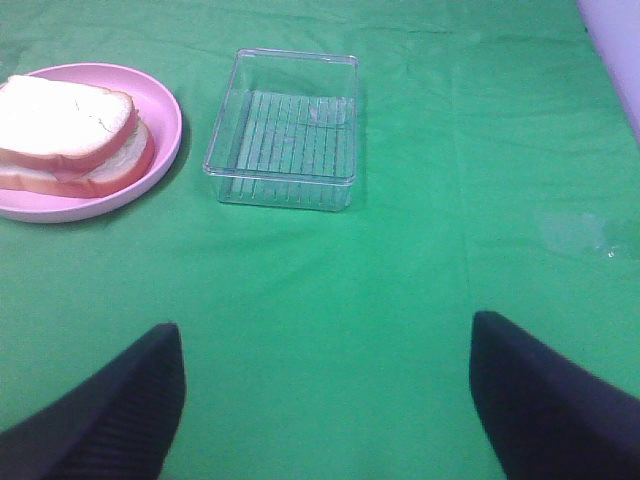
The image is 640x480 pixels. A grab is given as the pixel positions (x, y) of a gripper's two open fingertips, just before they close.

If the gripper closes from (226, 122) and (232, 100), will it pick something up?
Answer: No

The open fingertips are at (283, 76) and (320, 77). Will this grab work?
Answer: No

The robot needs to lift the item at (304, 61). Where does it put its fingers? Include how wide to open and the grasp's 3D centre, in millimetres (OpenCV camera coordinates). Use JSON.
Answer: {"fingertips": [[211, 122], [239, 138]], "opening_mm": 39, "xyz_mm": [-95, -93, 509]}

